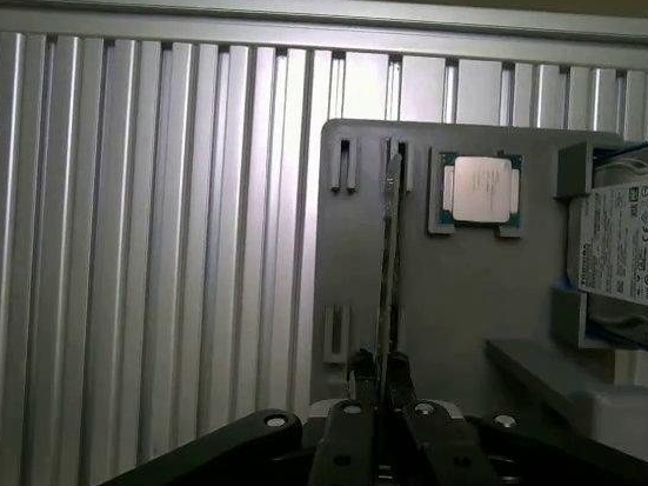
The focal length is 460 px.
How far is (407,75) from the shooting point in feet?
1.03

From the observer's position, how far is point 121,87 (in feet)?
1.05

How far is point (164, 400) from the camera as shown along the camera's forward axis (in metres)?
0.32

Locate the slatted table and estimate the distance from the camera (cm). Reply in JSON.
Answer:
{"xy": [141, 254], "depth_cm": 31.9}

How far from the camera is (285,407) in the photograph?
1.045 ft

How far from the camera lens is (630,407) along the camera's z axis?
6.70 inches

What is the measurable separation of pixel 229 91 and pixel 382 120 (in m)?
0.11

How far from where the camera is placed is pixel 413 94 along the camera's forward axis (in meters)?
0.31

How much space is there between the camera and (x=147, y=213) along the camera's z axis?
1.048 feet

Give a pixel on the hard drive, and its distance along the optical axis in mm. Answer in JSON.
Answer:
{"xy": [638, 243], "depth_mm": 224}

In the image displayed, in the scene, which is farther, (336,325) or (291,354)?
(291,354)

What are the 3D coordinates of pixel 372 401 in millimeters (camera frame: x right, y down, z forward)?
(12, 40, 117)

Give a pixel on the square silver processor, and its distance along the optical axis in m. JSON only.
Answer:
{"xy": [481, 190], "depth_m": 0.292}

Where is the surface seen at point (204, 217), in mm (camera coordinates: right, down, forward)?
(-82, -18, 319)

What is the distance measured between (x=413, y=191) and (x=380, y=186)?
2.2 centimetres

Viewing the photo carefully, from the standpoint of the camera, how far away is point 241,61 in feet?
1.04

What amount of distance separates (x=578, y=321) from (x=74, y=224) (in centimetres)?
33.1

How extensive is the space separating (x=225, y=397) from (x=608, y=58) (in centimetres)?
35.5

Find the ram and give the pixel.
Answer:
(391,254)
